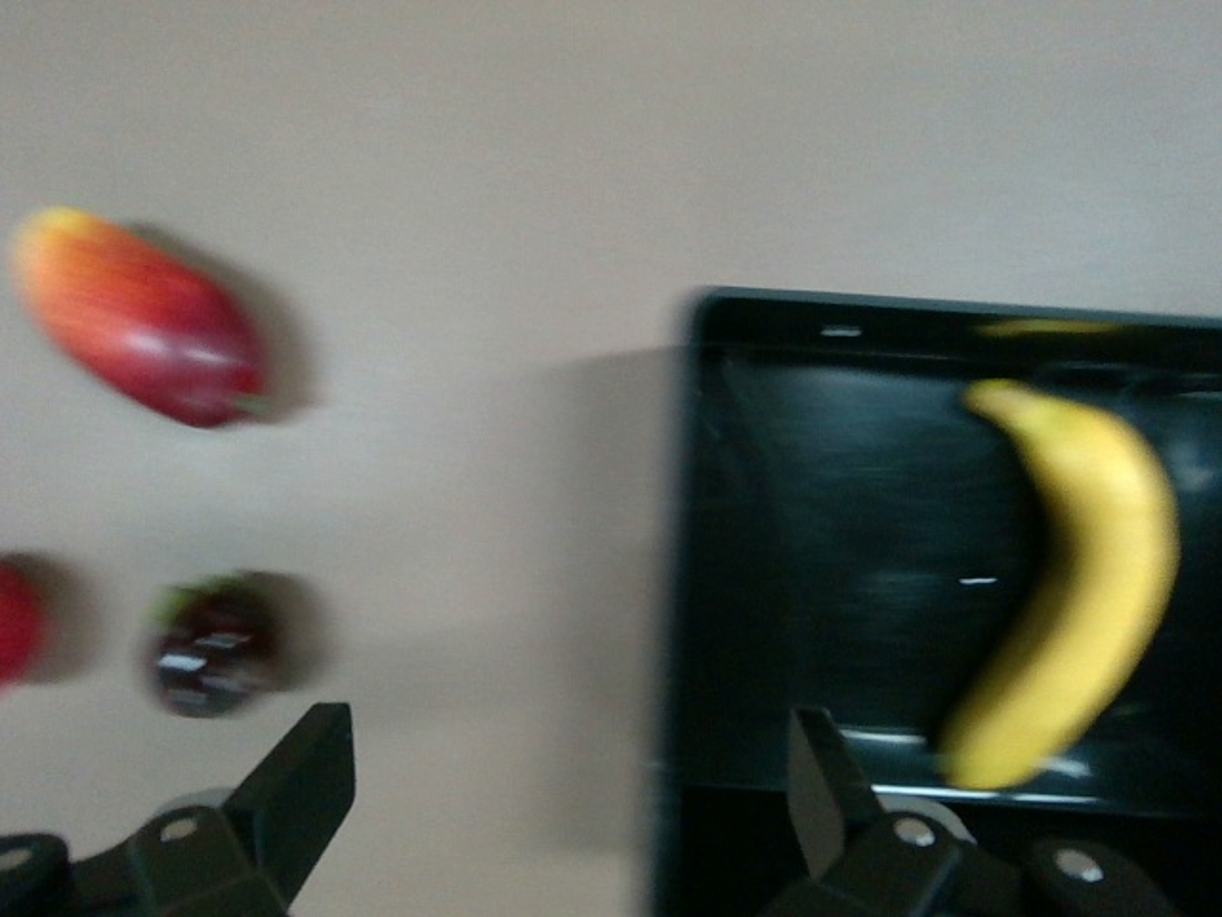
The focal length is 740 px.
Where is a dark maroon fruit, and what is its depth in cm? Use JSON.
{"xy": [218, 640], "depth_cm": 32.7}
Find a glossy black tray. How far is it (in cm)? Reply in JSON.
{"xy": [863, 526], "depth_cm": 35.9}
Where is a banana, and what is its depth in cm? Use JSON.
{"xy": [1079, 639], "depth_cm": 31.9}
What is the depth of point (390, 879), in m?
0.384
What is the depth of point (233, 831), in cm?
10.6
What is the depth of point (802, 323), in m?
0.296
